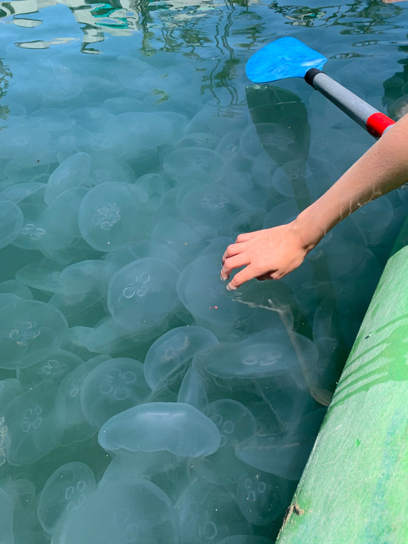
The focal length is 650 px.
the translucent jellyfish bell at (161, 430) depth estimate (metres) = 1.20
the translucent jellyfish bell at (161, 430) major axis length (metres) = 0.22
more distant: the paddle shaft at (349, 103) or the blue paddle blade at (282, 61) = blue paddle blade
depth of the paddle at (311, 69) (metres) = 1.83
